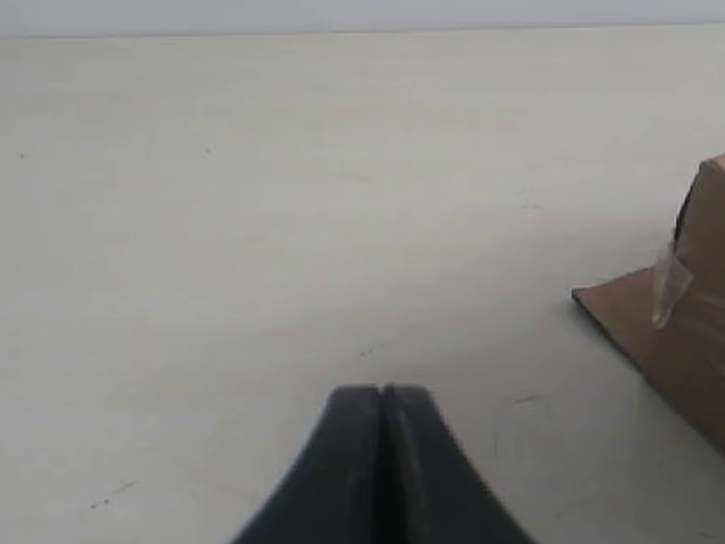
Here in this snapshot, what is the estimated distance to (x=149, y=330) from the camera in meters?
0.395

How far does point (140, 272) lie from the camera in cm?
42.9

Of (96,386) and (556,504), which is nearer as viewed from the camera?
(556,504)

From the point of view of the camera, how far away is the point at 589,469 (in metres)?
0.325

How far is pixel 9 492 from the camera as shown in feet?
1.081

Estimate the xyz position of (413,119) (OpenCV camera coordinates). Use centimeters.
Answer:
(3.3, -9.7, 54.1)

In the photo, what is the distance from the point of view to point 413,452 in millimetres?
97

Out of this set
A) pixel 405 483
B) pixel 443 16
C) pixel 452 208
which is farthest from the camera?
pixel 443 16

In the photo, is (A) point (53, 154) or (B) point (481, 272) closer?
(B) point (481, 272)

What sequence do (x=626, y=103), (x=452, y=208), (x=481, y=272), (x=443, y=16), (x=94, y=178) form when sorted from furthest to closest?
(x=443, y=16), (x=626, y=103), (x=94, y=178), (x=452, y=208), (x=481, y=272)

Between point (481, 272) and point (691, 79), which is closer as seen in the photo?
point (481, 272)

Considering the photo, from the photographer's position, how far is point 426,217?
0.457 metres

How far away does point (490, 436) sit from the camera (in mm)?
339

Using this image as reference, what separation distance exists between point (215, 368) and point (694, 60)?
1.373 ft

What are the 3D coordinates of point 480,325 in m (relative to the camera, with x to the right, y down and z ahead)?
(0.053, 0.024, 0.389)

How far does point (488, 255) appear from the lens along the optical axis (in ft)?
1.405

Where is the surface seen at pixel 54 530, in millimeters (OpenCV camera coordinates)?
(-109, 91, 316)

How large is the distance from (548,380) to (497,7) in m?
0.378

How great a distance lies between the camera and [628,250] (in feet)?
1.405

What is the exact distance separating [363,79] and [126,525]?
14.25 inches

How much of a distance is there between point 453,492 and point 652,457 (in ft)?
0.864

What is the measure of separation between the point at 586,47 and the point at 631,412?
14.03 inches

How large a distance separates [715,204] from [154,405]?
9.09 inches
